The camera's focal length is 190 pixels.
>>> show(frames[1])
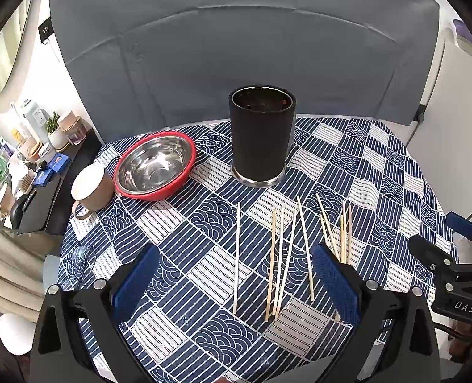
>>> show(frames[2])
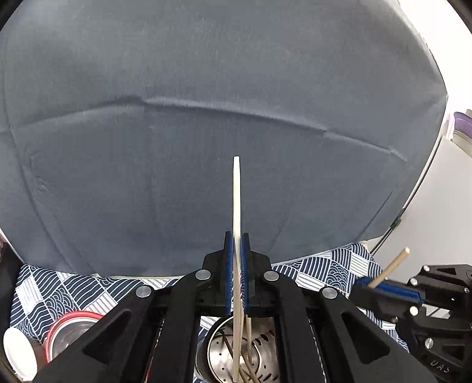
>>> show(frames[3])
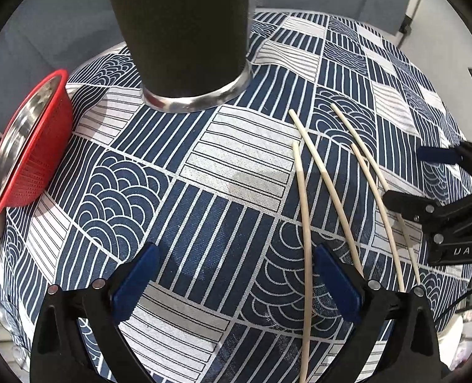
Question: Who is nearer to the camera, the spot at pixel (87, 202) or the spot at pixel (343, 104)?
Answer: Closer: the spot at pixel (87, 202)

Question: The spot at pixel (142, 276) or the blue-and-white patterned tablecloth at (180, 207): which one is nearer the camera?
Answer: the spot at pixel (142, 276)

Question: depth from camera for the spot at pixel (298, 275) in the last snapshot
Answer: Somewhere near 10.8 centimeters.

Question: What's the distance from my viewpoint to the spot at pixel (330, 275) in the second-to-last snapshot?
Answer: Looks like 40.0 centimeters.

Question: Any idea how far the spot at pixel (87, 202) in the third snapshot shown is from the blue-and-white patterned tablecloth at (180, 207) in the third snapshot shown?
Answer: 8.6 centimeters

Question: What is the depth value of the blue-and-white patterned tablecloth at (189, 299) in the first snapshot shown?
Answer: About 24.8 centimeters from the camera.

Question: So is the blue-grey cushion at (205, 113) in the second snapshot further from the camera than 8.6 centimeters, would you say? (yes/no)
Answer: yes

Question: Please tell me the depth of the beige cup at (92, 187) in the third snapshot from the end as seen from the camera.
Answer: Roughly 30.3 centimeters.

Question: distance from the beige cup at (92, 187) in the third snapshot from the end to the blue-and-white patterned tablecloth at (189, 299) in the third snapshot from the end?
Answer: It comes to 28.3 centimeters.

